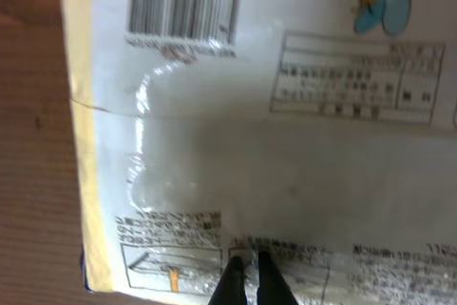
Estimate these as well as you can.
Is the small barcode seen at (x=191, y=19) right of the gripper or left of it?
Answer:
Left
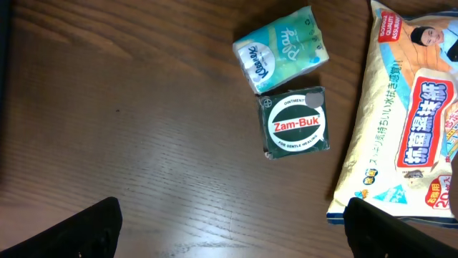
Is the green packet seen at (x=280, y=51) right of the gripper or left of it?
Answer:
Right
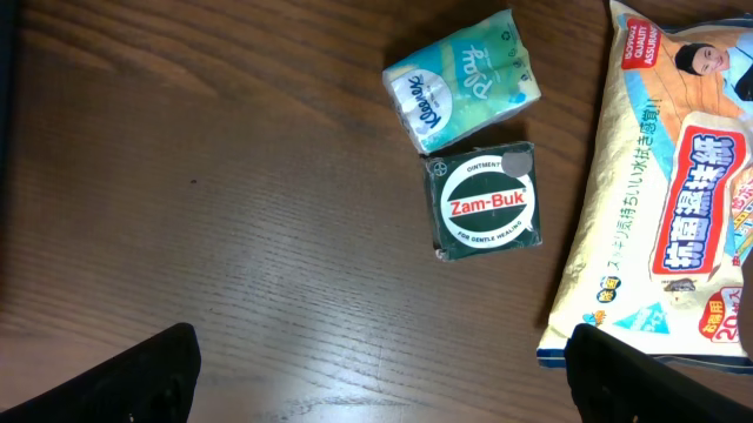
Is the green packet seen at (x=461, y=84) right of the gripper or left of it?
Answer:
Right
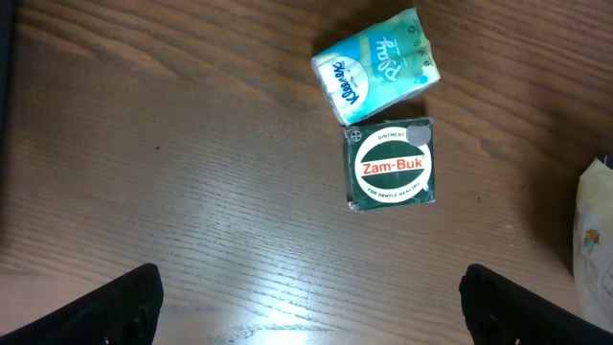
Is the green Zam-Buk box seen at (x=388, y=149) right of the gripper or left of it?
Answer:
Right
